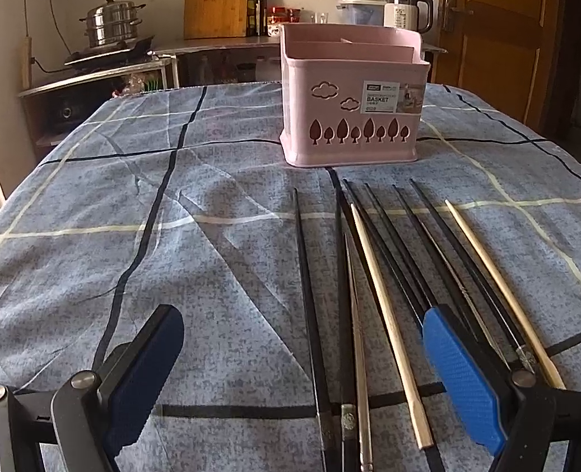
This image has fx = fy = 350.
Operator: depth of the wooden chopstick near column 390, row 326
Answer in a sentence.
Robot: The distance between the lens and the wooden chopstick near column 390, row 326 is 18.4 centimeters.
Operator: Now determine: the metal chopstick near column 362, row 391 or pixel column 482, row 233, which is farther from the camera? Answer in a sentence.
Robot: Between the metal chopstick near column 362, row 391 and pixel column 482, row 233, the more distant from the lens is pixel column 482, row 233.
Operator: Estimate depth: the pink basket near column 354, row 102. Answer in a sentence.
Robot: Relative to the camera, the pink basket near column 354, row 102 sits at a depth of 31.4 centimeters.
Operator: Give the 3D distance separating pixel column 60, row 69 and the pink basket near column 354, row 102. Answer in a sentence.
Robot: The estimated distance from the pink basket near column 354, row 102 to pixel column 60, row 69 is 161.4 centimeters.
